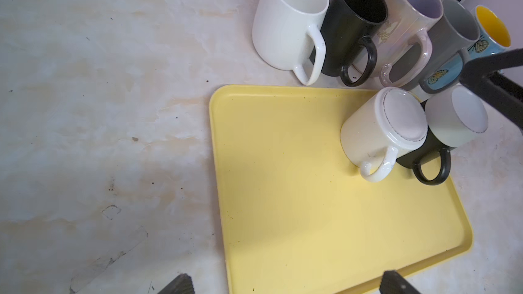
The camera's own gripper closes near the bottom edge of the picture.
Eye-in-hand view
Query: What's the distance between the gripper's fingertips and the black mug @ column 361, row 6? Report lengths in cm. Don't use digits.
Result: thirty-seven centimetres
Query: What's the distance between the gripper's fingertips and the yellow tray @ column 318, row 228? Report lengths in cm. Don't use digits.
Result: seventeen centimetres
